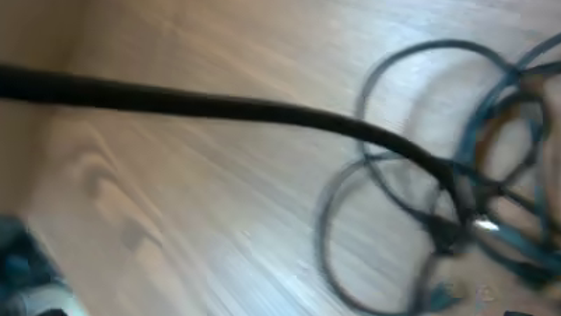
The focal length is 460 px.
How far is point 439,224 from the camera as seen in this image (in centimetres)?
32.9

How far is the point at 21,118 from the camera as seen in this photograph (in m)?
0.740

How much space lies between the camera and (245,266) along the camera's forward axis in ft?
1.482

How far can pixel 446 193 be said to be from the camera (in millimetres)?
328

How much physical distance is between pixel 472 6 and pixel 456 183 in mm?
129

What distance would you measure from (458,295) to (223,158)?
0.269m

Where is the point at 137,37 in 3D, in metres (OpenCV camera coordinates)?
(-0.188, -0.160, 0.607)

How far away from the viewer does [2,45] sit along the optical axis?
0.672m

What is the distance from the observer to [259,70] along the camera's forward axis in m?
0.458

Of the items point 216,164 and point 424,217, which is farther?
point 216,164

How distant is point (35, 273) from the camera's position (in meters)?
1.997

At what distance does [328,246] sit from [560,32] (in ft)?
0.769

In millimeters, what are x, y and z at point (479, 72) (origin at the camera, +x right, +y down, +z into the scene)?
(142, -61, 320)

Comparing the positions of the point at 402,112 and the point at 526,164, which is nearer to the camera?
the point at 526,164

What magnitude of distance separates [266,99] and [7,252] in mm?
2124

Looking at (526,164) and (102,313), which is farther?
(102,313)

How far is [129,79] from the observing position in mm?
613
